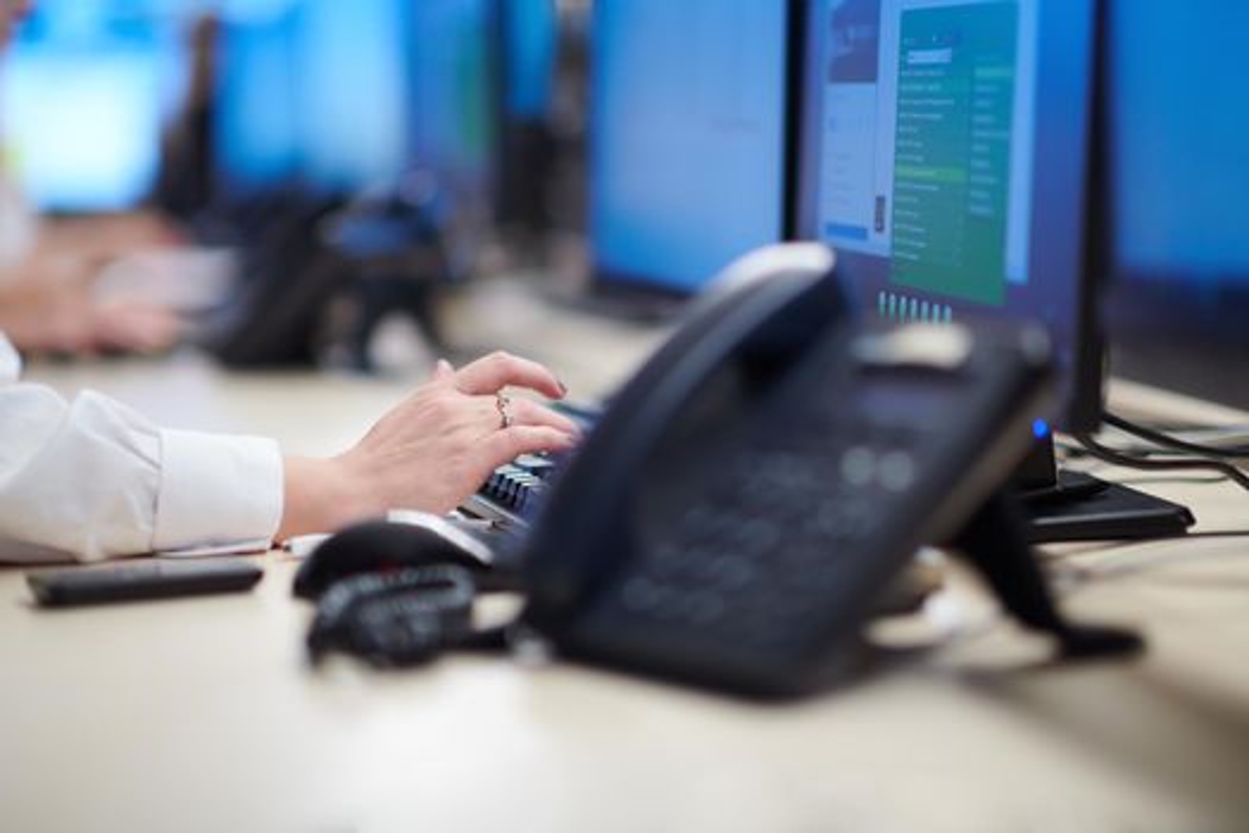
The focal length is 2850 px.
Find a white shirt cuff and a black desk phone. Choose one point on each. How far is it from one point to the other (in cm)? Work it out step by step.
White shirt cuff: pixel (217, 493), depth ~ 155.2 cm
Black desk phone: pixel (774, 493), depth ~ 124.5 cm
Gap in the image plane ~ 28.7 cm
Depth gap = 155.2 - 124.5 = 30.7 cm
Straight-line distance = sqrt(gap in the image plane**2 + depth gap**2) = sqrt(28.7**2 + 30.7**2) = 42.0 cm
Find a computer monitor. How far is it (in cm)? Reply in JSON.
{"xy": [258, 105], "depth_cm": 447.1}
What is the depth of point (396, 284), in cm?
268.9
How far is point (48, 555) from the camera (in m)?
1.537
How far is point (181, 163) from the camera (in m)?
4.752
